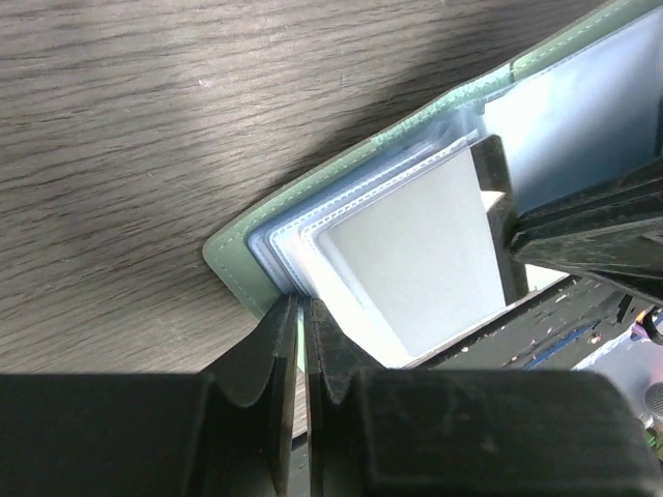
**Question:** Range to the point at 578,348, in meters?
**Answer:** 0.356 m

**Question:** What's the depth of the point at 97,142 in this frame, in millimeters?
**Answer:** 96 mm

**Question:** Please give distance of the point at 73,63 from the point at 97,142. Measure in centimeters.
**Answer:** 1.7 cm

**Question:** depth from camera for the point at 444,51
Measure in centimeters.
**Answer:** 14.1 cm

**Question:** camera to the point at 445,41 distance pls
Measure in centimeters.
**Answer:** 13.9 cm

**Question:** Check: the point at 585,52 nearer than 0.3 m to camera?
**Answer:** yep

